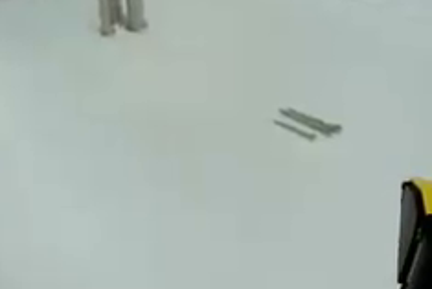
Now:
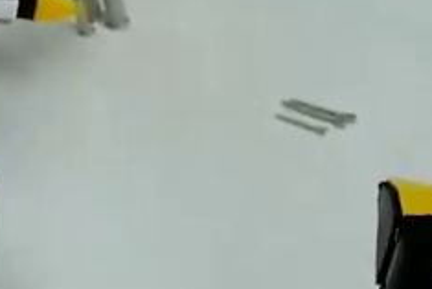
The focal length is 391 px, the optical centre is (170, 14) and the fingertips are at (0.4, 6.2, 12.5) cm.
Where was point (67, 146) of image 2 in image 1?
[86, 130]
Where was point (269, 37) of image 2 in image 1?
[271, 53]
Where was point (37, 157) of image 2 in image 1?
[58, 138]
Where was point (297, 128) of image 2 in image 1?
[292, 133]
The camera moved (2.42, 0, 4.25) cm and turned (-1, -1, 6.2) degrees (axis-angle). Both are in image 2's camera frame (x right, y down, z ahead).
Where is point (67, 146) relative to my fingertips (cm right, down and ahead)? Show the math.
Match in image 1: (86, 130)
Lens distortion: too large to triangulate
Estimated depth ≈ 27.1 cm
Right of the camera ≈ -7.6 cm
Down from the camera ≈ 9.8 cm
Offset = (right, down, depth) − fingertips = (-7.6, 9.8, 27.1) − (0.4, 6.2, 12.5) = (-8.0, 3.6, 14.6) cm
Would closing now pinch that exact spot? no
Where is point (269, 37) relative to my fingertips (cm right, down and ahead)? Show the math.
Match in image 1: (271, 53)
Lens distortion: too large to triangulate
Estimated depth ≈ 36.2 cm
Right of the camera ≈ 9.4 cm
Down from the camera ≈ 2.2 cm
Offset = (right, down, depth) − fingertips = (9.4, 2.2, 36.2) − (0.4, 6.2, 12.5) = (9.0, -4.0, 23.7) cm
Would closing now pinch that exact spot? no
